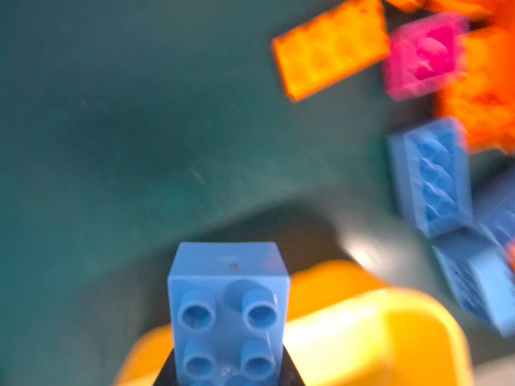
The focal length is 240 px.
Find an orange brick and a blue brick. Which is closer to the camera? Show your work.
Orange brick: at (339, 43), depth ≈ 15.4 cm
Blue brick: at (227, 281), depth ≈ 6.6 cm
Comparison: 6.6 < 15.4
Closer to the camera: blue brick
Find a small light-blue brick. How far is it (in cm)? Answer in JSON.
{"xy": [479, 276], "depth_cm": 17.5}
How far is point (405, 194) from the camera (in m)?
0.177
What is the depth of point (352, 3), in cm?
15.0
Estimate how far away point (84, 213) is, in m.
0.185
